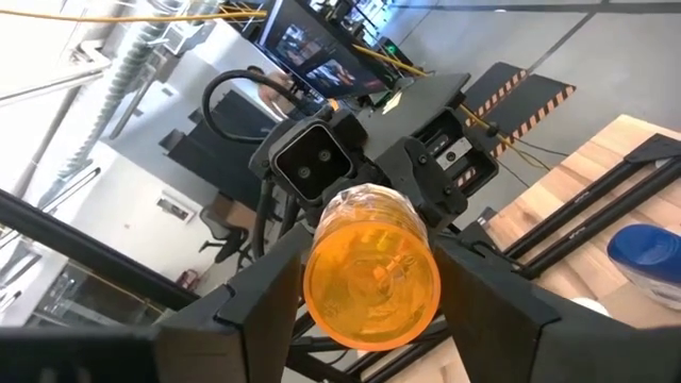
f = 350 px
### From the blue bottle near (x=644, y=261), how far is point (x=534, y=79) (centimetres)? Number only. Answer 'unknown' if you can't see it.
249

